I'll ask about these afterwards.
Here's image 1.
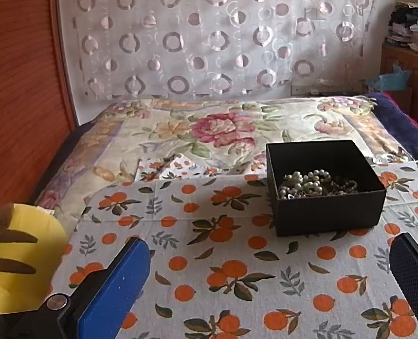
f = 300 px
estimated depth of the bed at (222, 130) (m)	1.227
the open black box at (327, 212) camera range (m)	0.309
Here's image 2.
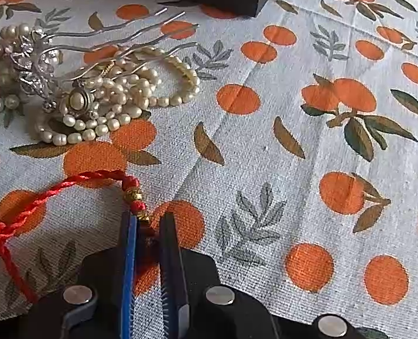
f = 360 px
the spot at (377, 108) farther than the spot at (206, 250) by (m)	0.052
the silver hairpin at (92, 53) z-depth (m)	0.188
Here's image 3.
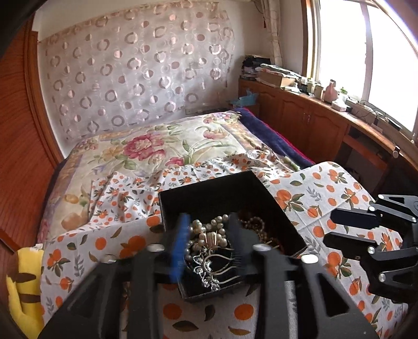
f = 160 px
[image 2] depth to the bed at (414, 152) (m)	0.166
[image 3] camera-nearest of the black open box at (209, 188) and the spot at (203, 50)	black open box at (209, 188)
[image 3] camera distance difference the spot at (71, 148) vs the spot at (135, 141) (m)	0.478
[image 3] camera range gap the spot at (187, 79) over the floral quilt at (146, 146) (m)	0.715
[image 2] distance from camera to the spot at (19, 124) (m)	0.154
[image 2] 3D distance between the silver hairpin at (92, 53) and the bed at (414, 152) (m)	0.184
